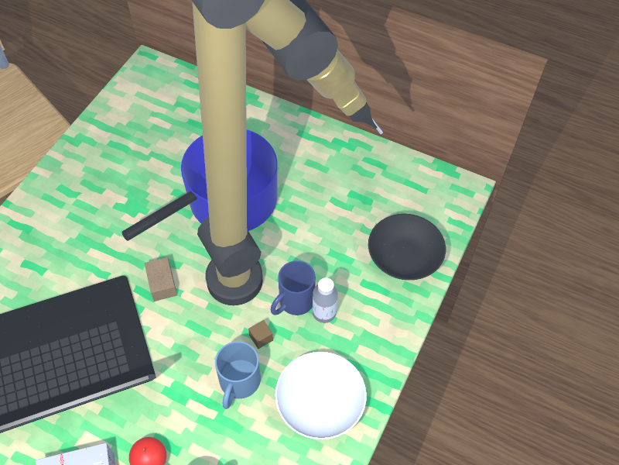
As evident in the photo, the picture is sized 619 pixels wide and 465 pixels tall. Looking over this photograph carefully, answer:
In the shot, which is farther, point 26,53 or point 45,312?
point 26,53

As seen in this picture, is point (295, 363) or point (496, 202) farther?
point (496, 202)

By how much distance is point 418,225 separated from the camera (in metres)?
1.589

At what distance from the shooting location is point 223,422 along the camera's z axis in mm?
1384

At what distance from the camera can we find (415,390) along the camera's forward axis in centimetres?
217.6

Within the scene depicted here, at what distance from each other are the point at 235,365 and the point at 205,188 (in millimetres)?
424

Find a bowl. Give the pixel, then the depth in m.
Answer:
[320, 395], 1.409 m

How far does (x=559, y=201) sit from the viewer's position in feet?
8.326

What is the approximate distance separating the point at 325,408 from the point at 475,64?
71.5 cm

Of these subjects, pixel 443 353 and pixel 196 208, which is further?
pixel 443 353

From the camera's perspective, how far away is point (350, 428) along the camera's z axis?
4.410 ft

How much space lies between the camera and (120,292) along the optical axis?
1.512 meters

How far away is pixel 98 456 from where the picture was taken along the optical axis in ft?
4.216

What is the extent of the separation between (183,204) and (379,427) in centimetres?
57.6

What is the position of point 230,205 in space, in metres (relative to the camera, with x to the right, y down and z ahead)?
(-0.133, -0.045, 1.261)

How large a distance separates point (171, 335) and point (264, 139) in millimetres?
451

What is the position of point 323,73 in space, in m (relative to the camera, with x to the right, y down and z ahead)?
(0.021, -0.242, 1.142)

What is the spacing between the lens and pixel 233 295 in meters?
1.485
